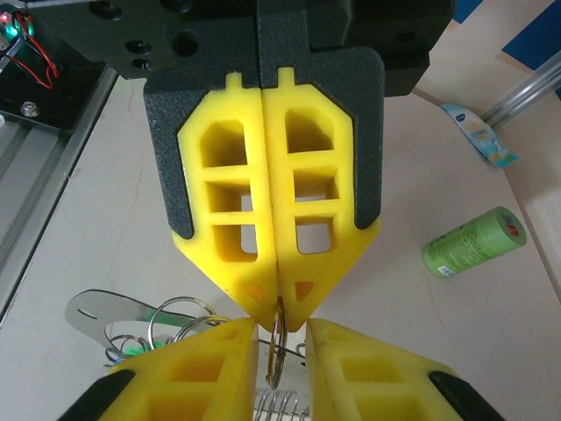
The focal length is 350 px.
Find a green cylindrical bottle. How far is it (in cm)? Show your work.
Pixel: (473, 243)
Edges: (464, 225), (482, 262)
Apparent size = √((482 − 464)² + (262 − 225)²) = 41 px
Actual size ≈ 4.7 cm
Distance = focal length × actual size / apparent size = 350 × 4.7 / 41 = 40.1 cm
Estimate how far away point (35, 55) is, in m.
0.317
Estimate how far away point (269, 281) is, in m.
0.086
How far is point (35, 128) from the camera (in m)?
0.301
